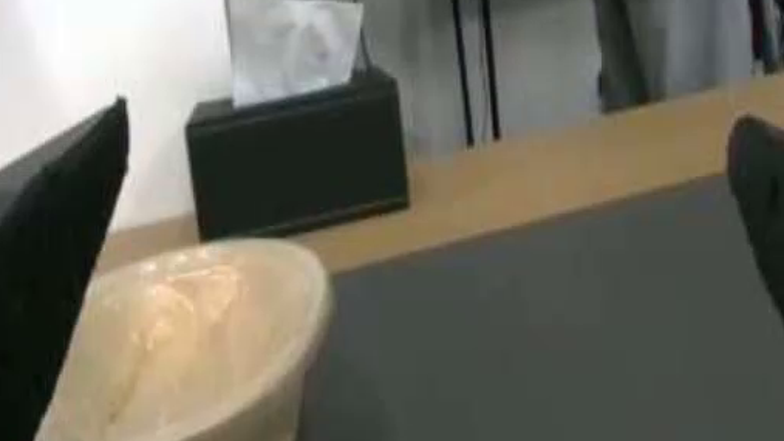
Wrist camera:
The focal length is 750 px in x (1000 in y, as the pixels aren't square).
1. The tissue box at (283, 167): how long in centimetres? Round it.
Around 20 centimetres.
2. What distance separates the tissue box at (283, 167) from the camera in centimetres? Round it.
Around 69 centimetres.
